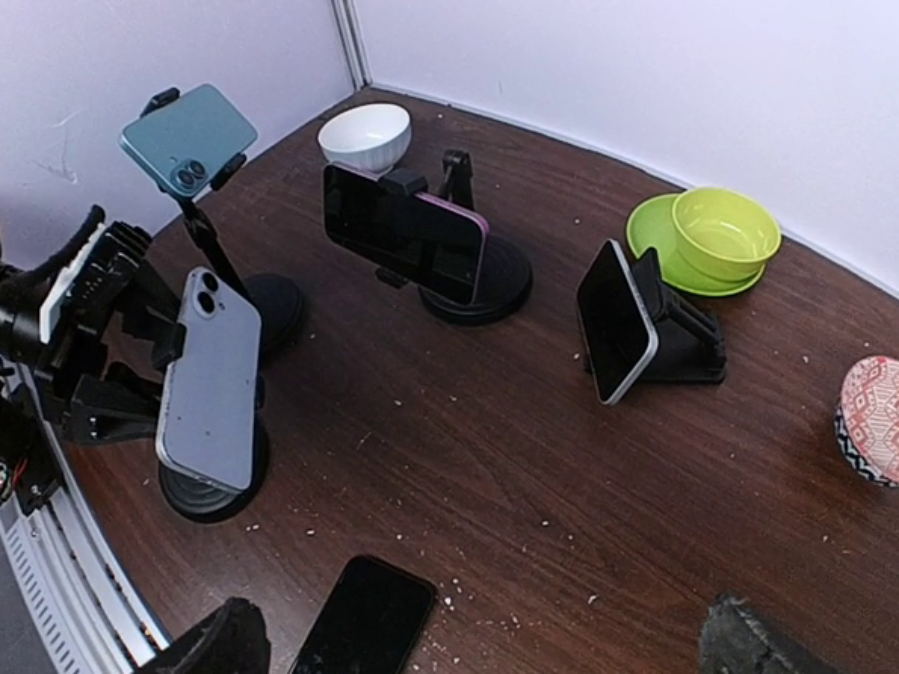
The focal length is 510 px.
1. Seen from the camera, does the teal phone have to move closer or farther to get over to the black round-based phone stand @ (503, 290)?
farther
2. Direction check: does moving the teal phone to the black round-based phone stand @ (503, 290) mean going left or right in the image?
right
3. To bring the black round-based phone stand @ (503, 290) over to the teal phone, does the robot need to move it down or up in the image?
up
